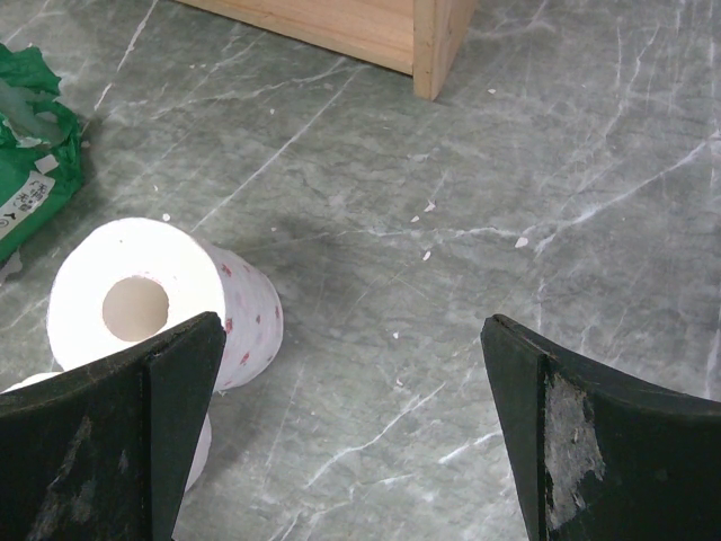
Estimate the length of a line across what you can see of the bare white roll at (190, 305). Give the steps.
True span ≈ 14.8 cm
Opposite edges: (53, 286), (282, 319)
Apparent span = √((282 - 53)² + (319 - 286)²) = 231 px
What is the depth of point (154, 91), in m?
0.407
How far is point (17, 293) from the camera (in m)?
0.384
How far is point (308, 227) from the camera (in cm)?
36.9
